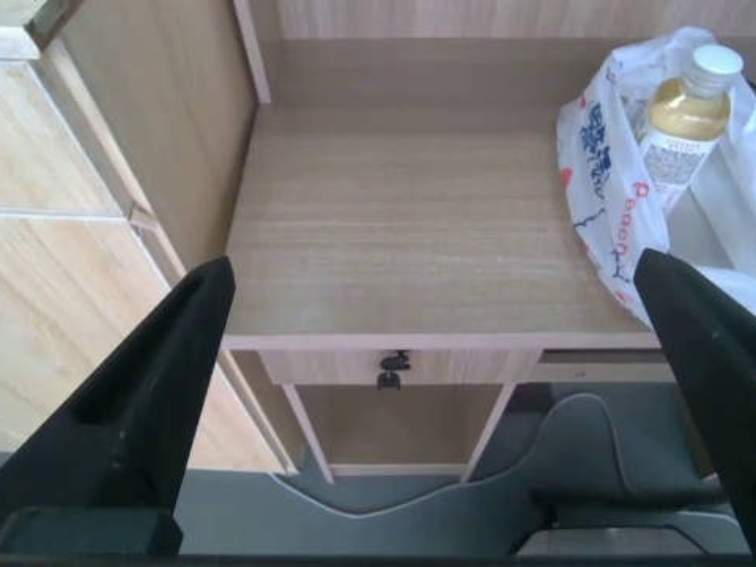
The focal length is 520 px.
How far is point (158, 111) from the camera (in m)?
0.398
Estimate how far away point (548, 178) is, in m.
0.552
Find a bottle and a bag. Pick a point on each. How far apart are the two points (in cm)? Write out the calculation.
Bottle: at (684, 126), depth ≈ 40.7 cm
Bag: at (733, 230), depth ≈ 47.8 cm
Difference in the image plane ≈ 11.4 cm
Depth difference = 47.8 - 40.7 = 7.1 cm
Distance = sqrt(difference in the image plane^2 + depth difference^2) = sqrt(11.4^2 + 7.1^2) = 13.4 cm
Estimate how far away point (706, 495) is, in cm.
101.9
